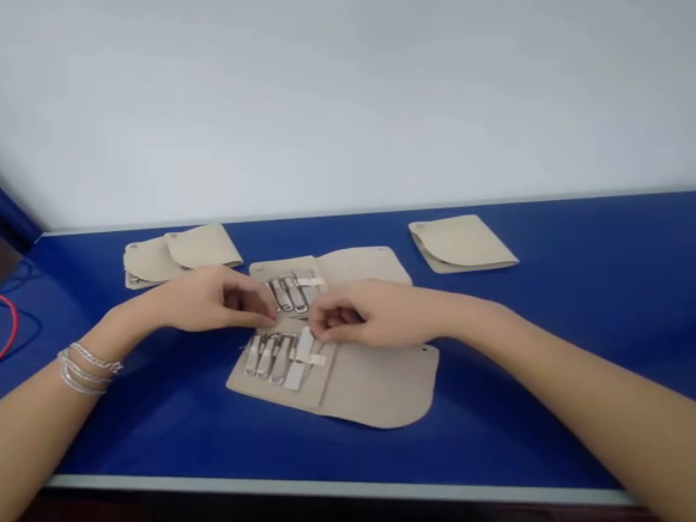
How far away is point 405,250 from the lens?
0.45 meters

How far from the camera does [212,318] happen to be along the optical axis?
28.8cm

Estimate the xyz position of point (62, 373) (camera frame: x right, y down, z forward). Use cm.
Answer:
(-20.3, 10.7, 22.5)

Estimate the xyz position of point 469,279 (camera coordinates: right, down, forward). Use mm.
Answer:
(116, 27, 422)

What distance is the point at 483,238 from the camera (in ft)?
1.48

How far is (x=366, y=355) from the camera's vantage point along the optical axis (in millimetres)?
323

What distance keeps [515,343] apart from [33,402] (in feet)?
1.09

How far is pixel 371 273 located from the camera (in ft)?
1.35

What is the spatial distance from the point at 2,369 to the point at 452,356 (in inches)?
17.19

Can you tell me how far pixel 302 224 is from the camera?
1.582 ft

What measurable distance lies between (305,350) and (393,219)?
0.813 ft

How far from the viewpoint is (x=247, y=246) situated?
1.442ft

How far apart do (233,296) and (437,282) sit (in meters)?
0.21

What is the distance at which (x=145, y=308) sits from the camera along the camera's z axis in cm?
26.9

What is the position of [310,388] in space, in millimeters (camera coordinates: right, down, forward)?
(-30, 136, 293)

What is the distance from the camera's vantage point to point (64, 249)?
20.94 inches

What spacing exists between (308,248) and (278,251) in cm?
3.5

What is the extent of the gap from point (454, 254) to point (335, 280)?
0.13 metres
